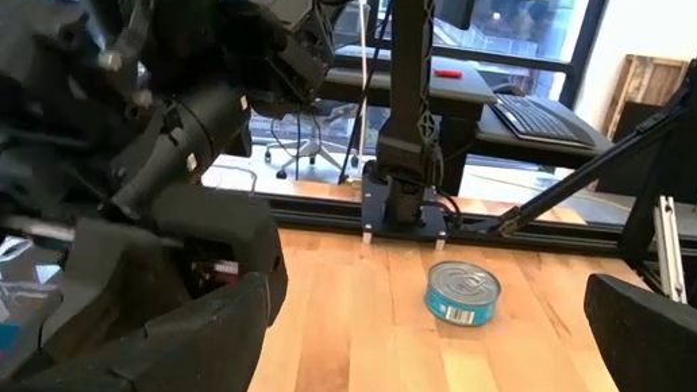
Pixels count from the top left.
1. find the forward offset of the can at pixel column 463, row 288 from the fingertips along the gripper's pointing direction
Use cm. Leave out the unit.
35.8
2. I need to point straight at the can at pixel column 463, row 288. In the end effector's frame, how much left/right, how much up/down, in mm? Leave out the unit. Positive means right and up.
[85, -200]
